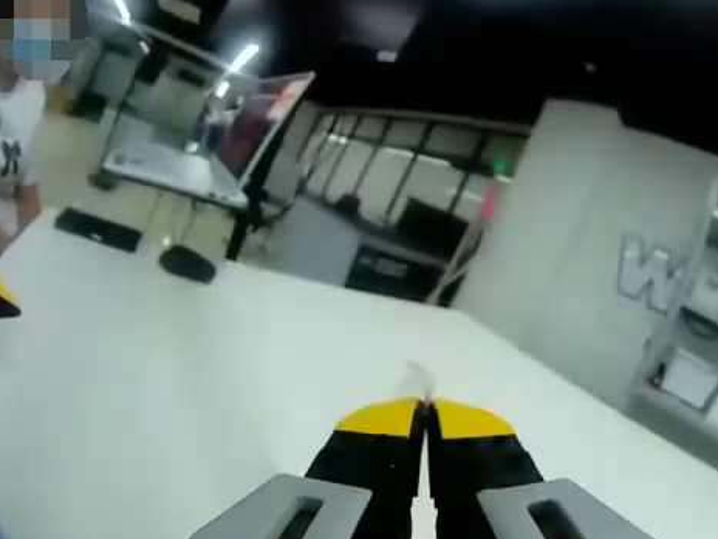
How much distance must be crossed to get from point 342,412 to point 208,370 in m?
0.154

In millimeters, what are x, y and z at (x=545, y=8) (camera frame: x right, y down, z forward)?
(1271, -1923, 1537)

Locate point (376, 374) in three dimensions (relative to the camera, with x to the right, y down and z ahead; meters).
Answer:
(0.023, 0.153, 0.465)

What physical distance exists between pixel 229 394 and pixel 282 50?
0.569 metres

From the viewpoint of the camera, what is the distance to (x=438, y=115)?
390.9cm

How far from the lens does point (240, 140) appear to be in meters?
0.608

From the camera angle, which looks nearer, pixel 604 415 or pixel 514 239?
pixel 604 415

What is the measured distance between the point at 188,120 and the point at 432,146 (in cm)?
353.4

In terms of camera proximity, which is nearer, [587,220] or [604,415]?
[604,415]

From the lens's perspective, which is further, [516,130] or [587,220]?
[516,130]

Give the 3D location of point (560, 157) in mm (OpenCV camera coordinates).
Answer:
(1681, -949, 2277)

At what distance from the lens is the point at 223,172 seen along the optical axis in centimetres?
59.1

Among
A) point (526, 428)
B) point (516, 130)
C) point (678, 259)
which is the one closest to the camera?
point (526, 428)

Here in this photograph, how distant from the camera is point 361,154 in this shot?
502.2 centimetres

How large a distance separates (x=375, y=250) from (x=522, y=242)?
1.214 meters

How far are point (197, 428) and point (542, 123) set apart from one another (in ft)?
10.458

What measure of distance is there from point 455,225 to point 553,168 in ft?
3.393

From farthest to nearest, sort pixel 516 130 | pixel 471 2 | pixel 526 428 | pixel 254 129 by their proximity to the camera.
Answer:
pixel 516 130 > pixel 471 2 > pixel 254 129 > pixel 526 428

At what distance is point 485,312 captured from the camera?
2557 mm

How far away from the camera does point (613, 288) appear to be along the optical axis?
1.963 metres

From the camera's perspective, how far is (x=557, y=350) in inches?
86.40

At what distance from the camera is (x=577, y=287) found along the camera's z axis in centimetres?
217.6

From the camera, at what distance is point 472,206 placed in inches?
142.48
